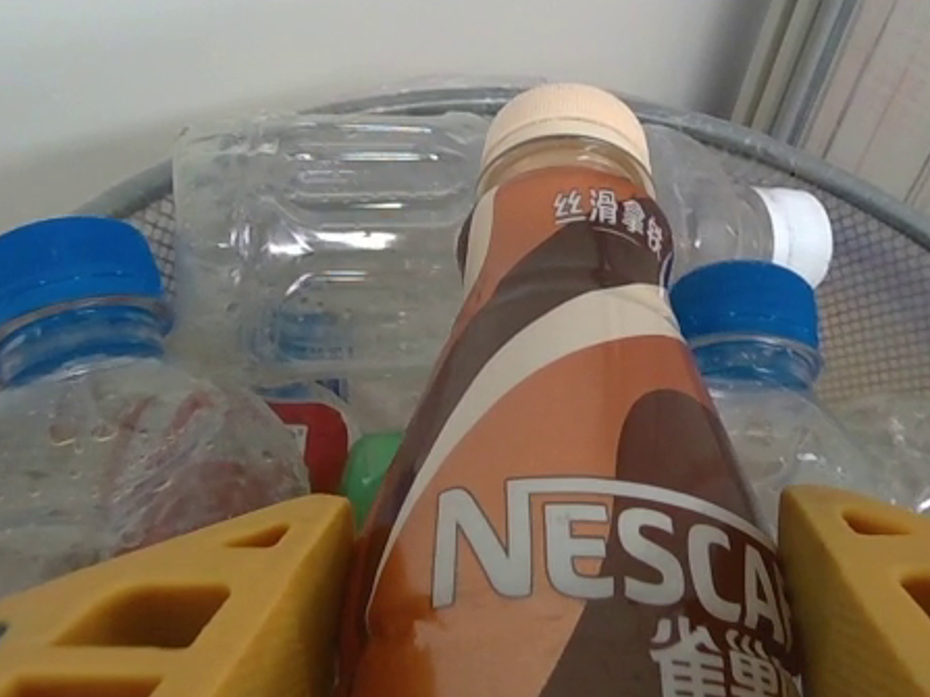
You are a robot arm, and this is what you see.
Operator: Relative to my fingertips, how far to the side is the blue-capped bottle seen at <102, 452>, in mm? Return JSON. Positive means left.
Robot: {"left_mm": 70}
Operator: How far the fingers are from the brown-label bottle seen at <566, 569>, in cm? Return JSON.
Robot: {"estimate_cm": 2.4}
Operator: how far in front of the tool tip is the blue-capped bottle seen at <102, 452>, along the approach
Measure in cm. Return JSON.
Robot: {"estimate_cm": 2.6}
